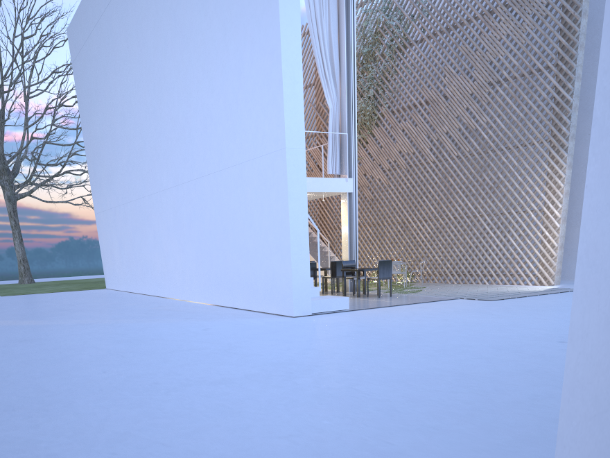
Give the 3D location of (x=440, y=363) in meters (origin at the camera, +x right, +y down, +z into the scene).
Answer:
(0.71, 0.66, 2.94)

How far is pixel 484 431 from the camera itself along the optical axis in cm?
178

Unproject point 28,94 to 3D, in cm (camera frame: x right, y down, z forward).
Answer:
(-715, -320, 1707)

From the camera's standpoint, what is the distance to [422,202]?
9.32 meters

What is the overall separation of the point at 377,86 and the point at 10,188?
10.1 m

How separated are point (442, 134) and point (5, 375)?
23.8 feet

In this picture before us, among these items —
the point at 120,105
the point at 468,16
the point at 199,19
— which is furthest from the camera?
the point at 120,105

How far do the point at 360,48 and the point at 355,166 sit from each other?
273 cm

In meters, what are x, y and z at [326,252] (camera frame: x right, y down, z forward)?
(0.40, 0.43, 10.95)

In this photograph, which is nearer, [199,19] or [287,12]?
[287,12]

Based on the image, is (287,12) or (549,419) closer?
(549,419)

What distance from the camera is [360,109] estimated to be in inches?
411

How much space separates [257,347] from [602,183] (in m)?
3.20

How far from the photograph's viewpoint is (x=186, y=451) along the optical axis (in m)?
1.70

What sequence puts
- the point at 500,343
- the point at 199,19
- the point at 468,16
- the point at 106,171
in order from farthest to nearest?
the point at 106,171 > the point at 468,16 > the point at 199,19 > the point at 500,343

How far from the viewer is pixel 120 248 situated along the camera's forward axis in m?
10.5

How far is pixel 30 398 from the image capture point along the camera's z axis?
2531 millimetres

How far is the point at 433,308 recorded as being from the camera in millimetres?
5568

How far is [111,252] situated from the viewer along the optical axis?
1105cm

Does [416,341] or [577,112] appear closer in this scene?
[416,341]

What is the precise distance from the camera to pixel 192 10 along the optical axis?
22.7ft

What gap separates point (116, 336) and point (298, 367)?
2.17 meters

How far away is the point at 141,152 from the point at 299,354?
6.18m
